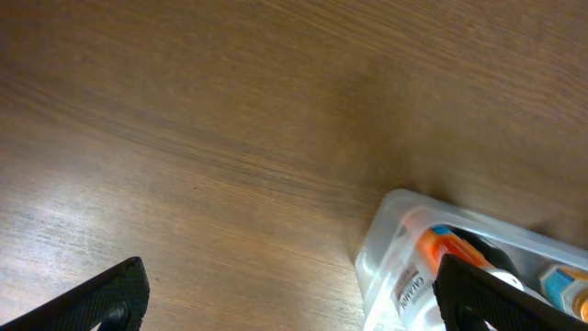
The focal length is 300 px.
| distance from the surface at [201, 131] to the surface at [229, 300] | 8 inches |
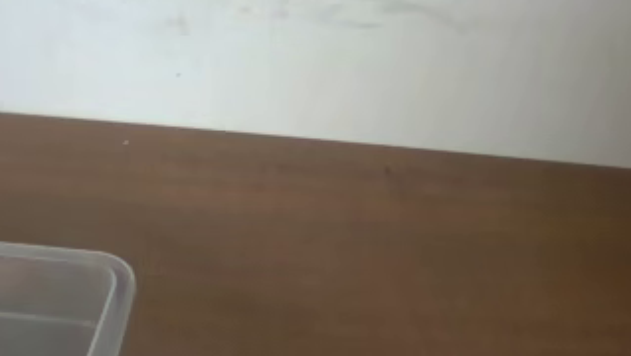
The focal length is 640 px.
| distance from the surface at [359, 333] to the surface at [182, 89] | 13 inches |
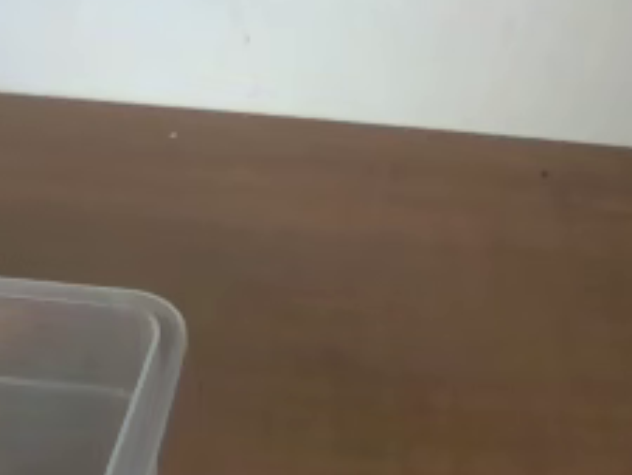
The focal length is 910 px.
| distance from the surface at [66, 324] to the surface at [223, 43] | 15 inches |
